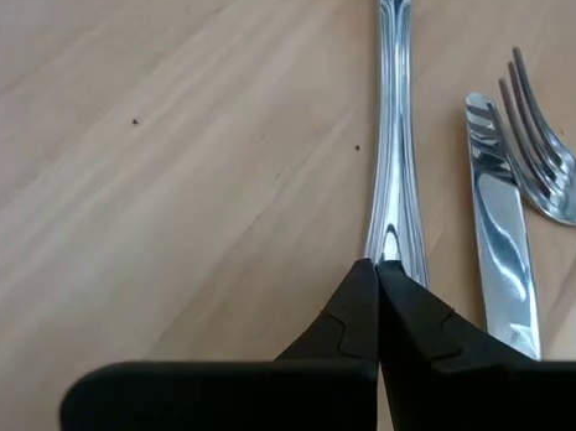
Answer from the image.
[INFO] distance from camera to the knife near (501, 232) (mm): 112
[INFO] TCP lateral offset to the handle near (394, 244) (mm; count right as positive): 5
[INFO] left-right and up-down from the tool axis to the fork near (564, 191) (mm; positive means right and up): [58, 20]
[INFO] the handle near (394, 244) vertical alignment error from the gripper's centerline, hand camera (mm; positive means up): 11
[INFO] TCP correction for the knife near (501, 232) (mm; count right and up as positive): [36, 12]
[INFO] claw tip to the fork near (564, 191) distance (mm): 64
